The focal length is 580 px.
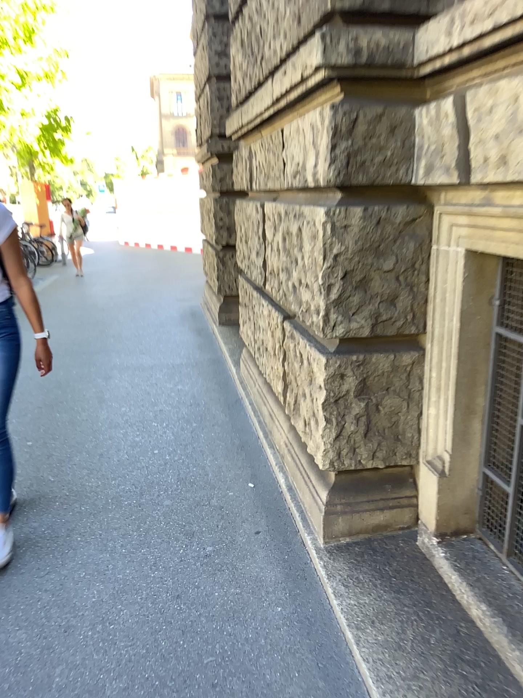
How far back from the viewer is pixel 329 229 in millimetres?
1922

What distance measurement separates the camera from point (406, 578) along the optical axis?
1.98m

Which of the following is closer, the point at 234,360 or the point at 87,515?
the point at 87,515

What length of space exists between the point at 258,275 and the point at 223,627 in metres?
1.77

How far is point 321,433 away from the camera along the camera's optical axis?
7.04 ft

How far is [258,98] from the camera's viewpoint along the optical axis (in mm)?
2676

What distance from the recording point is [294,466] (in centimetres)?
259

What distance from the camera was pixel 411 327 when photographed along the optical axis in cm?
206

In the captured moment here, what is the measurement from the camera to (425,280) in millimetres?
2021

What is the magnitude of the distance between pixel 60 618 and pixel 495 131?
1996 mm

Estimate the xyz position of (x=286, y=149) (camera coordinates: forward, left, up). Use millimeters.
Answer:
(2381, -96, 803)

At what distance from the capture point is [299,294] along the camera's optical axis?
229 cm

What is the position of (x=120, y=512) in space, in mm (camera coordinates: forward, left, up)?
(2615, 640, -742)

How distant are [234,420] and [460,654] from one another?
213cm

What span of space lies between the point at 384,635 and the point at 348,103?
5.41 ft

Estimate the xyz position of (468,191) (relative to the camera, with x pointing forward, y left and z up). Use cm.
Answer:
(168, -59, 45)

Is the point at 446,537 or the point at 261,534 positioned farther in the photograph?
the point at 261,534

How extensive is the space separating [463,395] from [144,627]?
129 centimetres

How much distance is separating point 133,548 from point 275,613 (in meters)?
0.70

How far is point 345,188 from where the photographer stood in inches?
77.0

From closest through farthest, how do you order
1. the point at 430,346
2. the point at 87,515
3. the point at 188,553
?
the point at 430,346 → the point at 188,553 → the point at 87,515

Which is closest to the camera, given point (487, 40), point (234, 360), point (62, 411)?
point (487, 40)

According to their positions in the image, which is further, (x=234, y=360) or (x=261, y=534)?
(x=234, y=360)
